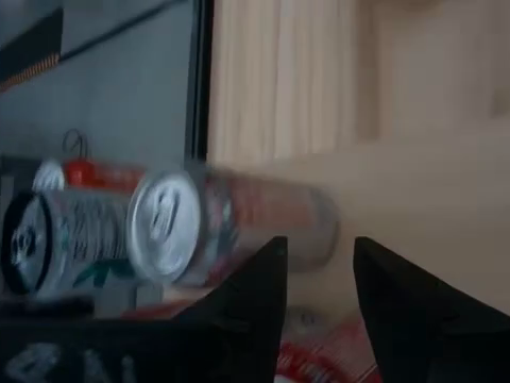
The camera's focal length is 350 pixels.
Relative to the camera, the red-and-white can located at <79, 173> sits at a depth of 22.1cm.
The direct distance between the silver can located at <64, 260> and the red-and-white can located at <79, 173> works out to 9.3cm.
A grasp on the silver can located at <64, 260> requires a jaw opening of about 6.2cm.
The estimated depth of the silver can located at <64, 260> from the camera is 14.8cm.
